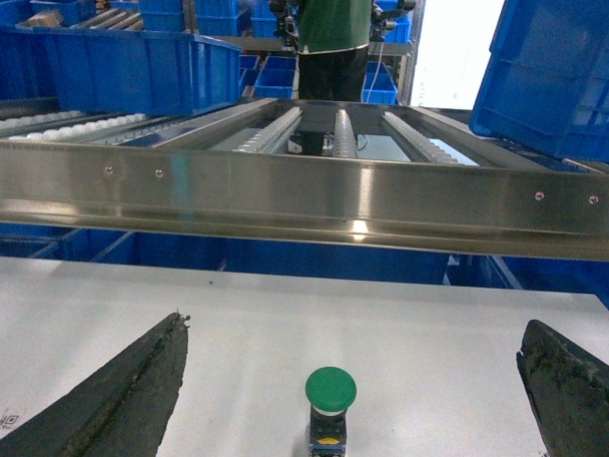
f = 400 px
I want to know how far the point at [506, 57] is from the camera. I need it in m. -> 0.539 metres
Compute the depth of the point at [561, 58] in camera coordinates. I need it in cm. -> 45.6 centimetres
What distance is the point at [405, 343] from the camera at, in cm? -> 43.9 centimetres
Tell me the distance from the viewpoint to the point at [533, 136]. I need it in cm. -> 50.1 centimetres
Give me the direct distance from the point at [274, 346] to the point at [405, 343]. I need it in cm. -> 14.4 centimetres
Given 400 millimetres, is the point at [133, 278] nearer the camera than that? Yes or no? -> no
